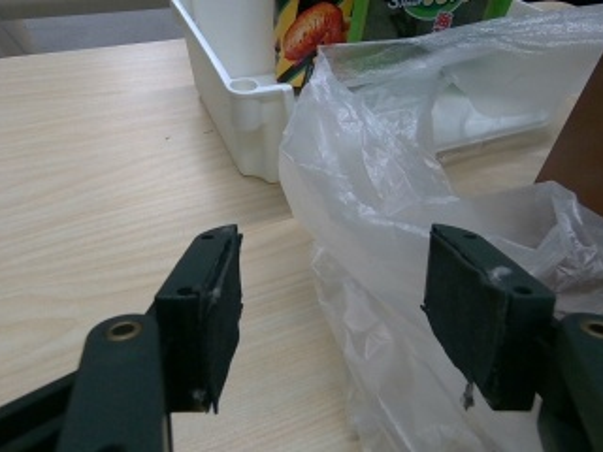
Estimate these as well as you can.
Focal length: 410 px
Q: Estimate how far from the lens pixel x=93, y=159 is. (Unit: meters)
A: 0.307
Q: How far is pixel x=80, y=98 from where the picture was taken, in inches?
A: 14.5
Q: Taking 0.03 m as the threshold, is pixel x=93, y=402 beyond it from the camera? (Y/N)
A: Y
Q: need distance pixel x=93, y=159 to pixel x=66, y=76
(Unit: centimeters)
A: 15.0
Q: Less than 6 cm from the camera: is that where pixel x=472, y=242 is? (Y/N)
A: N
